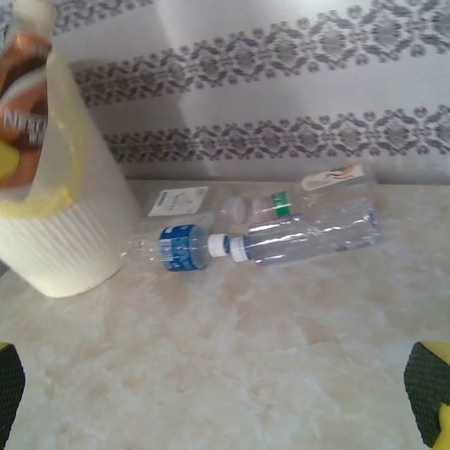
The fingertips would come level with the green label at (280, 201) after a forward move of 41.5cm.
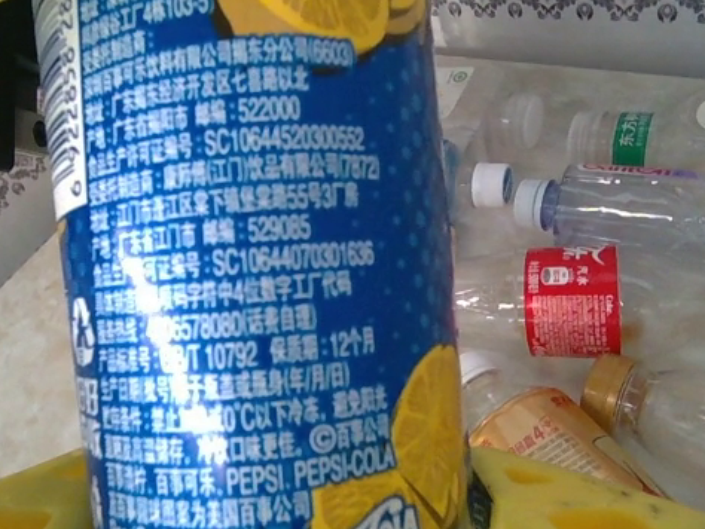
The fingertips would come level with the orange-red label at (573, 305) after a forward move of 18.7cm.
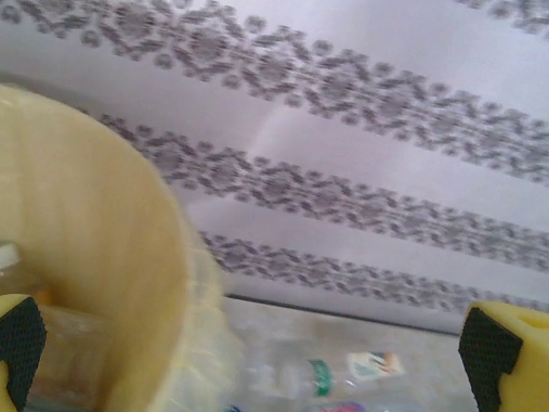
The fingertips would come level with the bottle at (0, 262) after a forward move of 21.4cm.
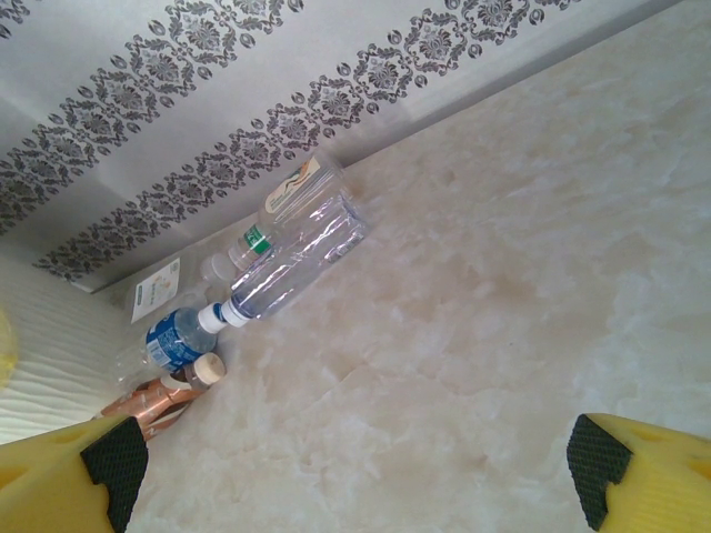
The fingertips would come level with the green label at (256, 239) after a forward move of 38.7cm.
